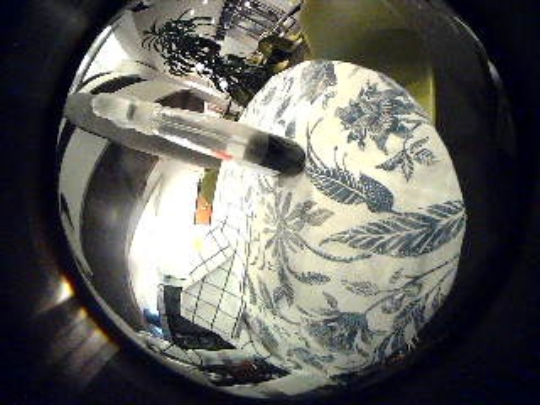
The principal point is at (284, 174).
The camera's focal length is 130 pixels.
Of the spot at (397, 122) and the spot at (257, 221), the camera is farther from the spot at (257, 221).
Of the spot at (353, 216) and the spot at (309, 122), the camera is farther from the spot at (309, 122).
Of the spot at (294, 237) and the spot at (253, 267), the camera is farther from the spot at (253, 267).
